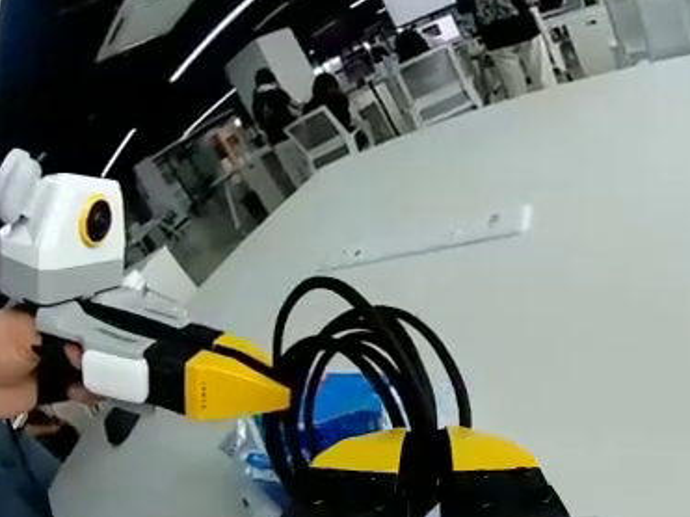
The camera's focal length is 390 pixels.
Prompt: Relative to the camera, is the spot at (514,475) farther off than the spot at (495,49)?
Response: No

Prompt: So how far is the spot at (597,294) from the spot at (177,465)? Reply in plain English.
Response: Close to 438mm.

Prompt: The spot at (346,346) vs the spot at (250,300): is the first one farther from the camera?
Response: No

